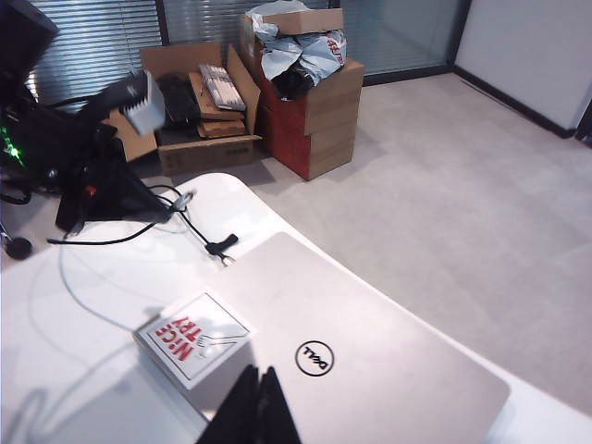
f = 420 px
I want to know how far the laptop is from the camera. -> ~421 mm.
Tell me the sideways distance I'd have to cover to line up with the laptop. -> Right 70 mm.
